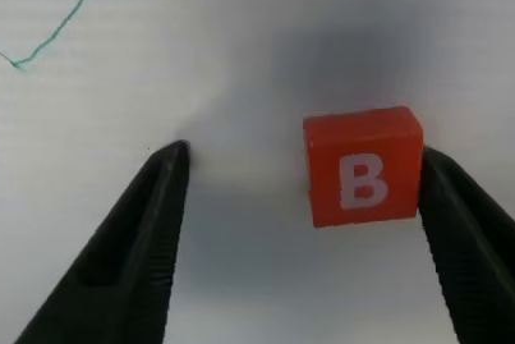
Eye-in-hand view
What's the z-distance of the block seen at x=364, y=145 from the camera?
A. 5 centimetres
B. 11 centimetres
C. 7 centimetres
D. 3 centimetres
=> B
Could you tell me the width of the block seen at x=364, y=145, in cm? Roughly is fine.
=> 3 centimetres
